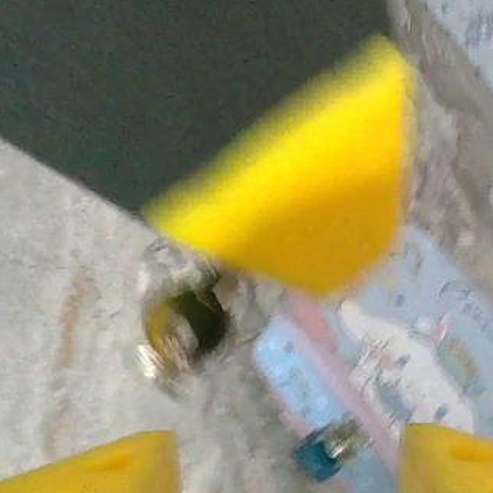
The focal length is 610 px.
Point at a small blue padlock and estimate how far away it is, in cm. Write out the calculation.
Position in the image: (328, 450)
Edges: (313, 431), (344, 462)
Span in the image = √((344 - 313)² + (462 - 431)²) = 44 px
True span ≈ 2.5 cm
Depth = focal length · true span / span in the image = 610 · 2.5 / 44 = 34.7 cm
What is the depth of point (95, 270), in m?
0.406
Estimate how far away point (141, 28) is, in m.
0.063
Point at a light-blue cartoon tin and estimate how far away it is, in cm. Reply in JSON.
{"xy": [468, 351], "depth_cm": 37.1}
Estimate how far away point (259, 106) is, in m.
0.068
